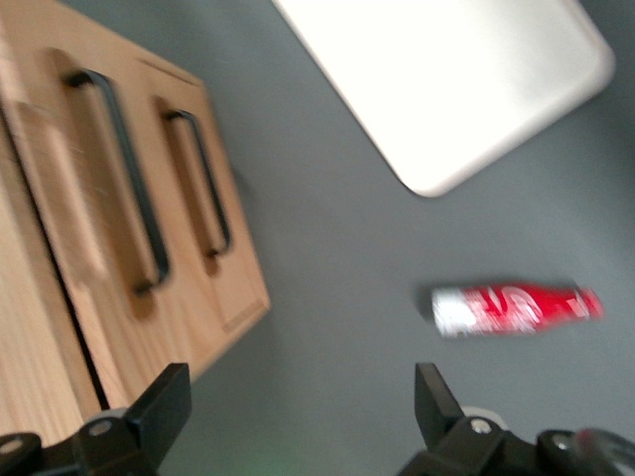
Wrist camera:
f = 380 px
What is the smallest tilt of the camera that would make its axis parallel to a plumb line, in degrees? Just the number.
15

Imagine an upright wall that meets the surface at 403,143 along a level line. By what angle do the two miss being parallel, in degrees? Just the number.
89

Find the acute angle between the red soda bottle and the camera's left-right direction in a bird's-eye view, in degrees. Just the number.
5

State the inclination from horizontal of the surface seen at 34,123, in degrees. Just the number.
78

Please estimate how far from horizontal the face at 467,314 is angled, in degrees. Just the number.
8

